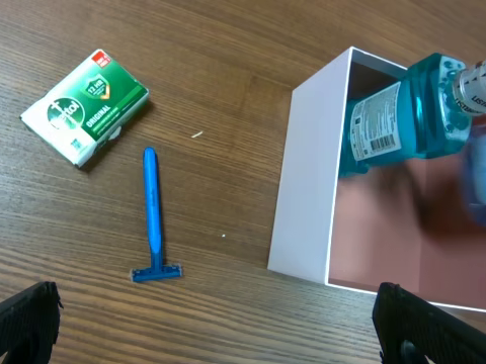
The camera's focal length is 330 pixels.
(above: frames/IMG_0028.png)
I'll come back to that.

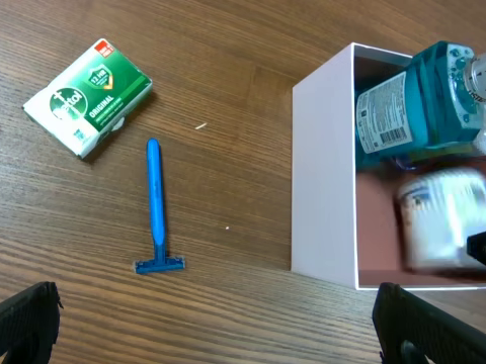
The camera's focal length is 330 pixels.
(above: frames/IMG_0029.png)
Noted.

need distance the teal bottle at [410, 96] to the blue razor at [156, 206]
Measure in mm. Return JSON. {"result_mm": 221}
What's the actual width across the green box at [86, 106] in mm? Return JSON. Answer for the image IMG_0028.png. {"result_mm": 59}
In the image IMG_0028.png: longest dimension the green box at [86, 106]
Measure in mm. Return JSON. {"result_mm": 85}
